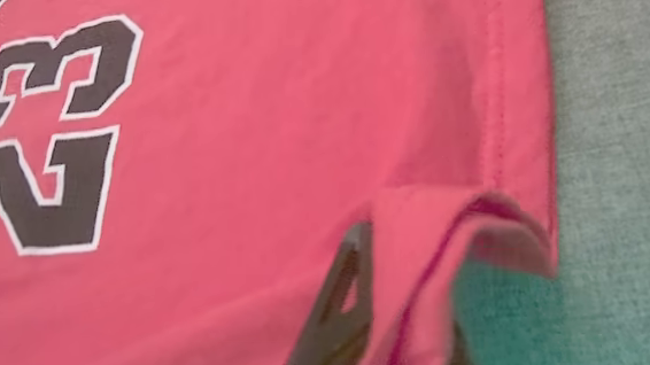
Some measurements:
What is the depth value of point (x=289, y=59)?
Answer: Point (x=289, y=59) is at a depth of 0.178 m.
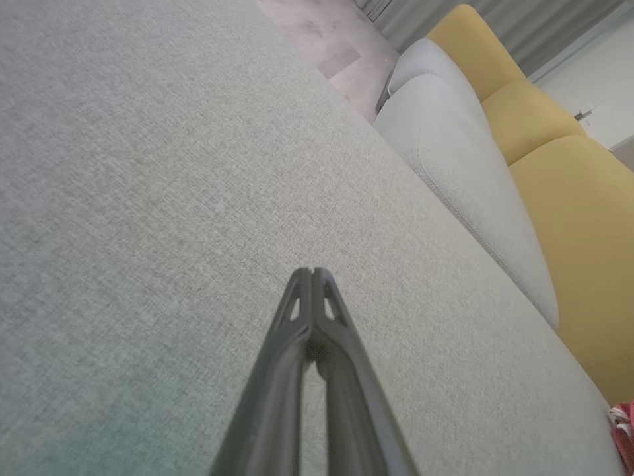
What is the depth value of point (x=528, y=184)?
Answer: Point (x=528, y=184) is at a depth of 1.318 m.
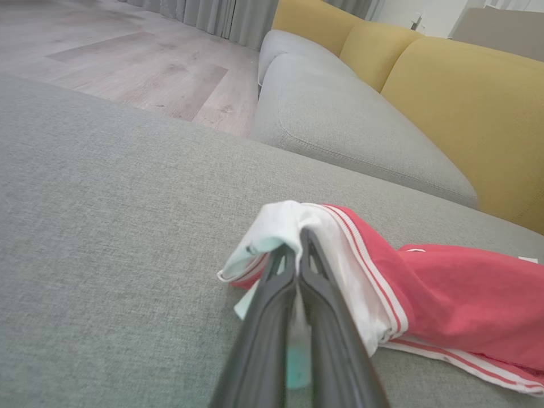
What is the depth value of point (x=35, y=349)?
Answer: Point (x=35, y=349) is at a depth of 0.120 m.
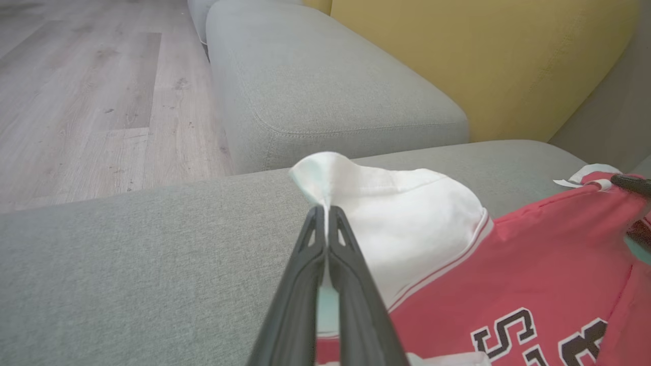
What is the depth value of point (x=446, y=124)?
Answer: Point (x=446, y=124) is at a depth of 0.564 m.
